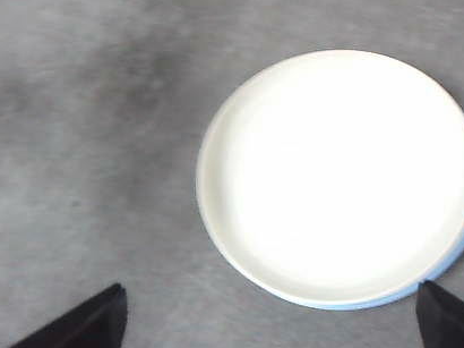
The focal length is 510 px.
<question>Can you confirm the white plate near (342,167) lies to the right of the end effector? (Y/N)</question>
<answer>Y</answer>
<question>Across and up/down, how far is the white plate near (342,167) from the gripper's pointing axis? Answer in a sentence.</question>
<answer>In the gripper frame, pointing the fingers straight at the white plate near (342,167) calls for a shift of 5.5 centimetres right and 6.7 centimetres down.</answer>
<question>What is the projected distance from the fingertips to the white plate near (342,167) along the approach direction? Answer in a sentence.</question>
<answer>Moving straight along its axis, the tool tip reaches the level of the white plate near (342,167) after 27.3 centimetres.</answer>
